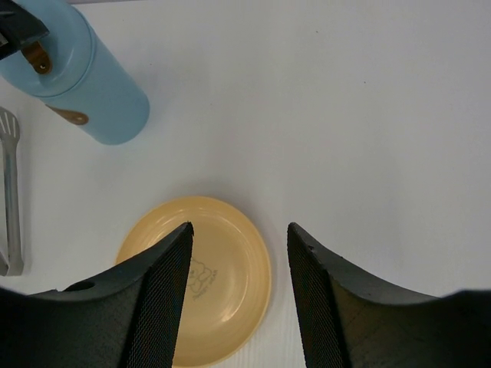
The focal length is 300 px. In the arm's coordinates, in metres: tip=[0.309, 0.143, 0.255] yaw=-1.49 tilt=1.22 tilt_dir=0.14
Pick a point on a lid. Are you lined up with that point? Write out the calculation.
Lid: pixel (67, 44)
Going straight down, the gripper lands at: (269, 266)
Gap right in the picture ~ -0.195 m
Gap up in the picture ~ 0.213 m
Picture right, in the arm's axes = (cos(yaw), sin(yaw)) = (cos(-1.49), sin(-1.49)) = (0.081, -0.997)
Picture up, in the arm's axes = (-sin(yaw), cos(yaw)) = (0.997, 0.081)
Move = gap right * picture right + gap up * picture up = -0.195 * (0.081, -0.997) + 0.213 * (0.997, 0.081) = (0.197, 0.212) m
Goal = tip + move = (0.309, 0.143) + (0.197, 0.212) = (0.506, 0.355) m
Distance to move = sqrt(0.197**2 + 0.212**2) = 0.289 m
Lined up (within 0.02 m)? 0.289 >= 0.02, so no
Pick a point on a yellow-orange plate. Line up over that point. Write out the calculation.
Yellow-orange plate: pixel (229, 280)
Going straight down, the gripper lands at: (269, 266)
Gap right in the picture ~ -0.052 m
Gap up in the picture ~ -0.014 m
Picture right, in the arm's axes = (cos(yaw), sin(yaw)) = (cos(-1.49), sin(-1.49)) = (0.081, -0.997)
Picture up, in the arm's axes = (-sin(yaw), cos(yaw)) = (0.997, 0.081)
Move = gap right * picture right + gap up * picture up = -0.052 * (0.081, -0.997) + (-0.014) * (0.997, 0.081) = (-0.018, 0.051) m
Goal = tip + move = (0.309, 0.143) + (-0.018, 0.051) = (0.291, 0.194) m
Distance to move = sqrt((-0.018)**2 + 0.051**2) = 0.054 m
Lined up before the move (within 0.02 m)? 0.054 >= 0.02, so no
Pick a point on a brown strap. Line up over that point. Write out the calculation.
Brown strap: pixel (36, 55)
Going straight down, the gripper lands at: (269, 266)
Gap right in the picture ~ -0.221 m
Gap up in the picture ~ 0.195 m
Picture right, in the arm's axes = (cos(yaw), sin(yaw)) = (cos(-1.49), sin(-1.49)) = (0.081, -0.997)
Picture up, in the arm's axes = (-sin(yaw), cos(yaw)) = (0.997, 0.081)
Move = gap right * picture right + gap up * picture up = -0.221 * (0.081, -0.997) + 0.195 * (0.997, 0.081) = (0.177, 0.236) m
Goal = tip + move = (0.309, 0.143) + (0.177, 0.236) = (0.486, 0.379) m
Distance to move = sqrt(0.177**2 + 0.236**2) = 0.295 m
Lined up before the move (within 0.02 m)? 0.295 >= 0.02, so no
